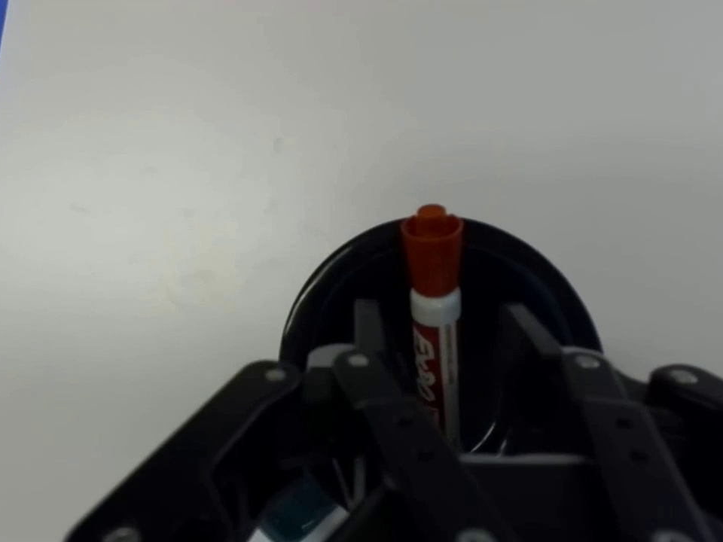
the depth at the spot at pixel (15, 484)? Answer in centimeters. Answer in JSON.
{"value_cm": 25.4}
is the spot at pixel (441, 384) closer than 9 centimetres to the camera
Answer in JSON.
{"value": false}
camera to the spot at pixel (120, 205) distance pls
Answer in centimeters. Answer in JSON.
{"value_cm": 28.5}
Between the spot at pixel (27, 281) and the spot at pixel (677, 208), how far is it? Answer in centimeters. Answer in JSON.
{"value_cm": 33.1}
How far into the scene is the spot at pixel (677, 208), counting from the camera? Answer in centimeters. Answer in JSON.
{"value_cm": 28.4}
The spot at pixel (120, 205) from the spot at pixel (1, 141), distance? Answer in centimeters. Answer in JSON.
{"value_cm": 7.9}
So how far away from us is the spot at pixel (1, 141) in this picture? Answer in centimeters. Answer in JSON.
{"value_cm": 29.4}
